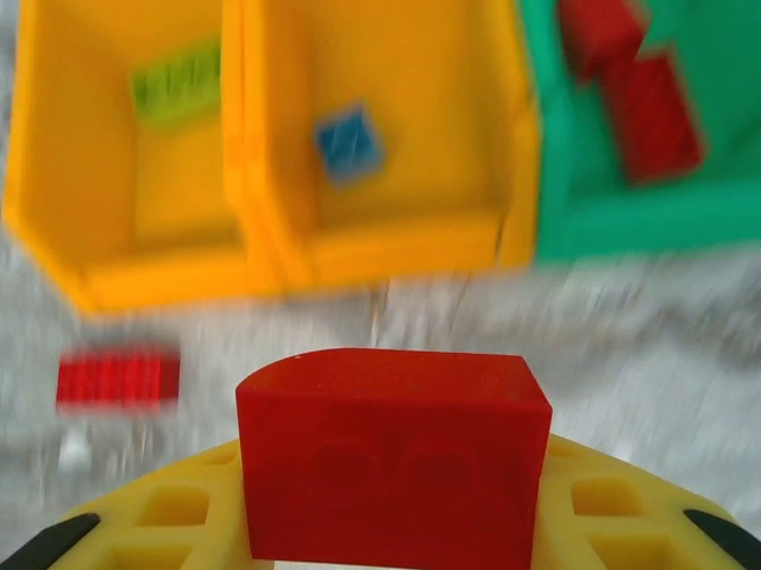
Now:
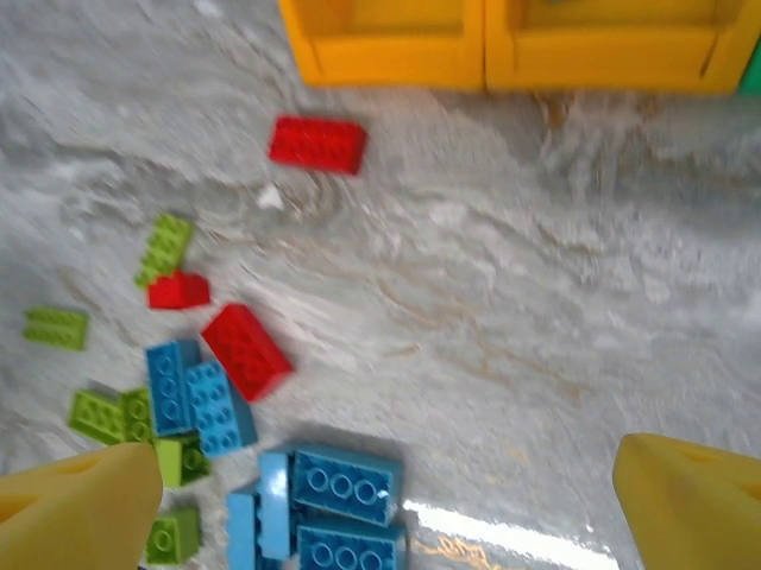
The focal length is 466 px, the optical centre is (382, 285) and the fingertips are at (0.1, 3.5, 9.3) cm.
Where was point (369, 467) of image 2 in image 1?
out of view
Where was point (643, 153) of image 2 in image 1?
[470, 329]
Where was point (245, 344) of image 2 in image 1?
out of view
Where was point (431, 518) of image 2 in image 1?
out of view
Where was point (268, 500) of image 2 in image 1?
out of view
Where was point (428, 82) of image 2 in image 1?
[229, 298]
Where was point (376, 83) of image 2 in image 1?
[173, 302]
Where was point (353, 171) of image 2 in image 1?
[173, 396]
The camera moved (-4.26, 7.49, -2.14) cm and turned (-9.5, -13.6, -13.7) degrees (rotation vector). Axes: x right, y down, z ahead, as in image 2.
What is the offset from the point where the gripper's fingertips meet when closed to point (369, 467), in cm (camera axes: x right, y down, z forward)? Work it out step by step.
In image 1: out of view, so can't triangulate
Depth by eye ≈ 27.3 cm
Right of the camera = (x - centre x) · depth / focal length = (369 - 382) · 27.3 / 466 = -0.8 cm
Down from the camera = (y - centre y) · depth / focal length = (467 - 285) · 27.3 / 466 = 10.7 cm
Offset = (right, down, depth) - fingertips = (-0.8, 10.7, 27.3) - (0.1, 3.5, 9.3) = (-0.9, 7.2, 18.0) cm
If I closed now, would that point be between the fingertips? no
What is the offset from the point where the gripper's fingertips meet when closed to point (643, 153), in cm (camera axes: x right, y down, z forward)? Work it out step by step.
In image 1: (470, 329)
Lens distortion: small
Without the rotation = (470, 329) rotated by (9.5, 13.6, 13.7) degrees = (586, 287)
Disparity in y = 287 - 153 = 134 px
Pixels from centre = 287 - 285 = 2 px
Depth = (focal length · move down - pixels from centre · move ahead) / disparity = (466 · 7.49 - 2 · (-2.14)) / 134 = (3490.34 - (-4.28)) / 134 = 3494.62 / 134 = 26.1 cm
Right of the camera ≈ 14.9 cm
Down from the camera ≈ -7.5 cm
Offset = (right, down, depth) - fingertips = (14.9, -7.5, 26.1) - (0.1, 3.5, 9.3) = (14.8, -11.0, 16.8) cm
If I closed now, would that point be between the fingertips? no
